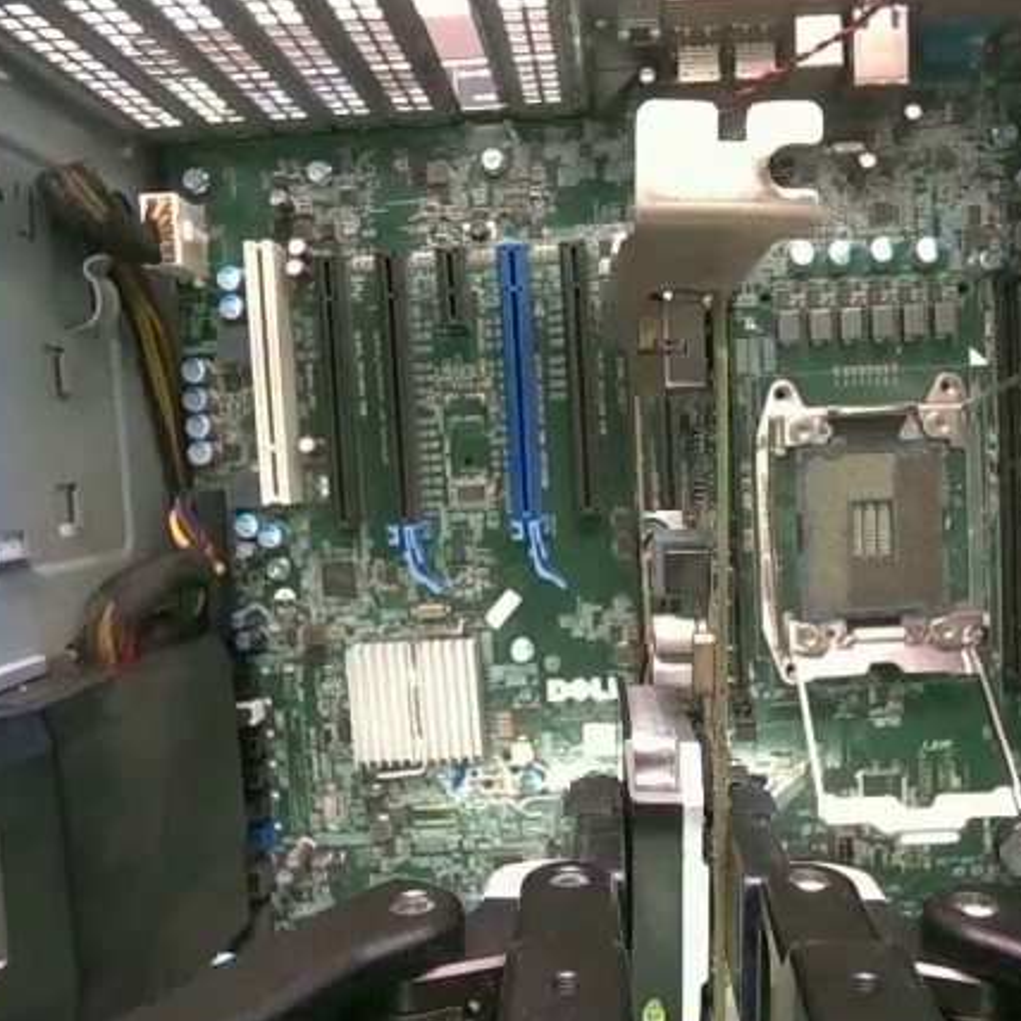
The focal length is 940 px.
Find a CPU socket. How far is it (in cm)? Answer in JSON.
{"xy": [869, 514], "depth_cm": 31.8}
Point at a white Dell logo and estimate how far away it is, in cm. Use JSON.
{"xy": [583, 697], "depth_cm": 32.3}
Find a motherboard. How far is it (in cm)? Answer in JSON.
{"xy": [454, 537], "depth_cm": 32.0}
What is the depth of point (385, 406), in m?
0.314
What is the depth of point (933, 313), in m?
0.310
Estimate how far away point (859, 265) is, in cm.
31.3
